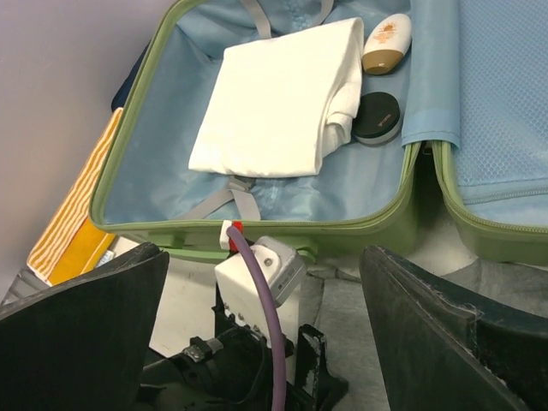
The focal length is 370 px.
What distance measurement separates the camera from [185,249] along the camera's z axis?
17.37 inches

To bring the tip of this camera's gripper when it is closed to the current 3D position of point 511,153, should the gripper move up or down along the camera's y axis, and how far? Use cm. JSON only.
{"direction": "up", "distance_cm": 5.8}

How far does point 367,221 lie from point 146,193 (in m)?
0.377

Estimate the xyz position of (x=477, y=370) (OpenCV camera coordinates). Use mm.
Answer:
(38, 30, 69)

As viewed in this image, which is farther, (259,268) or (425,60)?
(425,60)

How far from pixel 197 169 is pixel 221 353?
313 mm

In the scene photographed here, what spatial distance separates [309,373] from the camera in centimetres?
27.4

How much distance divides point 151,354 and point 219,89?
0.394m

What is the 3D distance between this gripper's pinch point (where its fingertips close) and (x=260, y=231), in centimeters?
21.0

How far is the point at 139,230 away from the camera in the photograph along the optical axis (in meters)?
0.435

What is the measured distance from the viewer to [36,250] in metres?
0.690

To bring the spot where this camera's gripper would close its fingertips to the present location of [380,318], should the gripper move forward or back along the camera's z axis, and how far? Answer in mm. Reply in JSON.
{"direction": "back", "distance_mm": 24}

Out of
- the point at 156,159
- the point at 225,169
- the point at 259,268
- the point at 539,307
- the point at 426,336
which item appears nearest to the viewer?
the point at 426,336

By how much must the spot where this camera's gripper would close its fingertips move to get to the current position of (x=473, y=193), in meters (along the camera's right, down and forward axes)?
(0.157, -0.027, 0.133)

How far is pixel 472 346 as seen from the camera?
2.76 inches

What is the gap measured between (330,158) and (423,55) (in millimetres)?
163

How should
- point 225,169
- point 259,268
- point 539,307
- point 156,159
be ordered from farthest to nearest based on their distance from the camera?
point 156,159
point 225,169
point 539,307
point 259,268

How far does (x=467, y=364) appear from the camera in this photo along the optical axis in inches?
2.84

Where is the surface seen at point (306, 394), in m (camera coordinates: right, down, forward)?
(0.024, 0.139, 0.273)

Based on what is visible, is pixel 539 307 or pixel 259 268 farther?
pixel 539 307

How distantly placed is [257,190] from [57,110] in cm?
49.7

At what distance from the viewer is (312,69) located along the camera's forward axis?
0.491 m

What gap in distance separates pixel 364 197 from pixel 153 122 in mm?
350

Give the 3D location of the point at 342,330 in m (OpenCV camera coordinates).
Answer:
(0.068, 0.124, 0.367)

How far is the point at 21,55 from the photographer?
663 mm

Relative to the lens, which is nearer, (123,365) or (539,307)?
(123,365)

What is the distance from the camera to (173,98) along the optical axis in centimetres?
61.4
